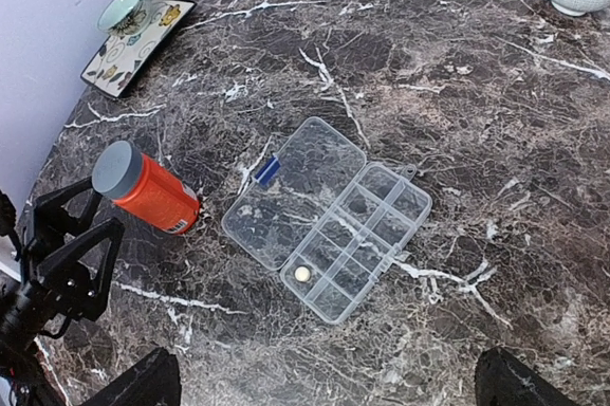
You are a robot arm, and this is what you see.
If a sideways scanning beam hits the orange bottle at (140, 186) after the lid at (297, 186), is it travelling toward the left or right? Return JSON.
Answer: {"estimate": "left"}
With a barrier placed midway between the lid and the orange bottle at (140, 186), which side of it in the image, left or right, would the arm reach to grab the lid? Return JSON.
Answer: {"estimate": "right"}
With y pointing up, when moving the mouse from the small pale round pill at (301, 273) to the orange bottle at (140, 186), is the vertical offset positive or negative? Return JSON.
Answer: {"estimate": "positive"}
